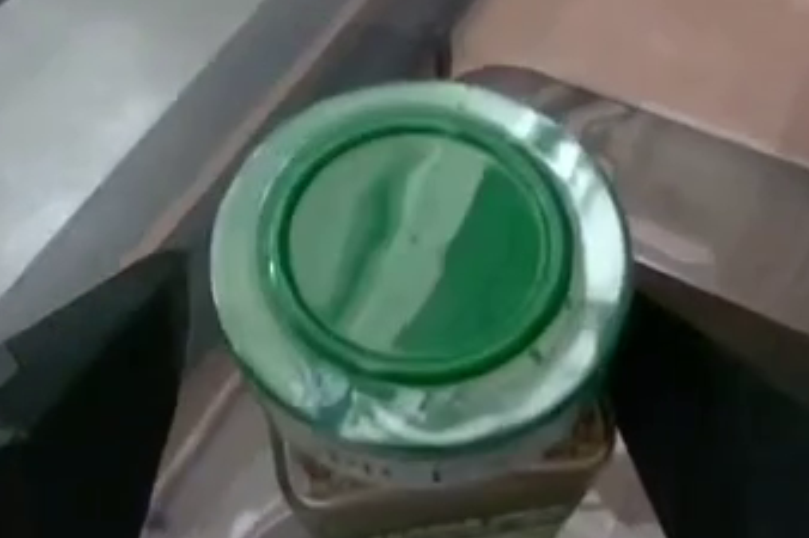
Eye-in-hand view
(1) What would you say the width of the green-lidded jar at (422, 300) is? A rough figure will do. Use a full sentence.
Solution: The green-lidded jar at (422, 300) has a width of 0.05 metres.
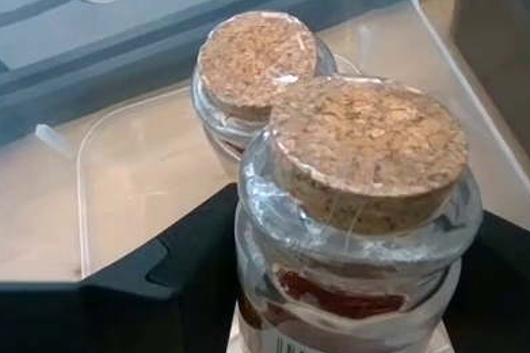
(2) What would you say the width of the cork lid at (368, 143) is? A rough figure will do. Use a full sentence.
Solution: The cork lid at (368, 143) has a width of 0.03 metres.
